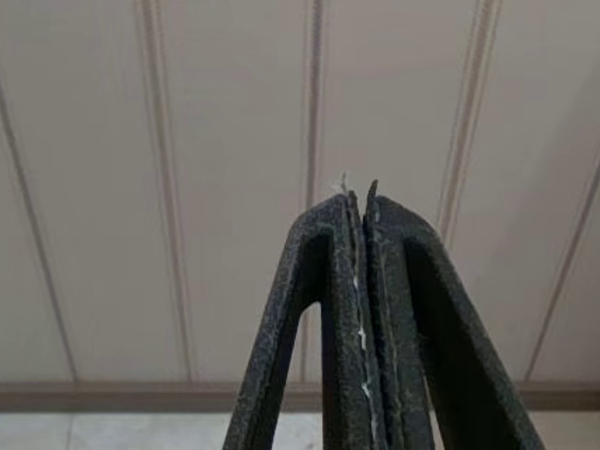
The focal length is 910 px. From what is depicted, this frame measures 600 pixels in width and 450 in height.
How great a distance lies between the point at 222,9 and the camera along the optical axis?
645 mm

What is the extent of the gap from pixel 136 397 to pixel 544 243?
446mm

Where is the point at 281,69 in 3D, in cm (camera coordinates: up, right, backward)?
(11.4, -1.4, -68.1)

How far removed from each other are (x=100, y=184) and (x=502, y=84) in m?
0.329

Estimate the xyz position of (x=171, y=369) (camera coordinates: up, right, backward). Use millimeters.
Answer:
(-149, -133, -941)

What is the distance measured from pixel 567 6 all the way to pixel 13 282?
0.528 metres

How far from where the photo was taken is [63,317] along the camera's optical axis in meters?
0.877

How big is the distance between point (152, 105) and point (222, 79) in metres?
0.059

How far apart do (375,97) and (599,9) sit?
0.555ft

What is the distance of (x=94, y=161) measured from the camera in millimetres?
741

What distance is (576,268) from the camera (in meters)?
0.840

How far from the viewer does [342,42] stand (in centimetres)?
66.6

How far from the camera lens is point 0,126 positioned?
2.335ft

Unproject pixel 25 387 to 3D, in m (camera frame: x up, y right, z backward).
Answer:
(-0.171, -0.289, -0.955)

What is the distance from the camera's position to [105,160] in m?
0.739

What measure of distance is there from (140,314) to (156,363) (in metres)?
0.080

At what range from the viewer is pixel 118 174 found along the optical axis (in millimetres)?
749

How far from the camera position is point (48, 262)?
821mm
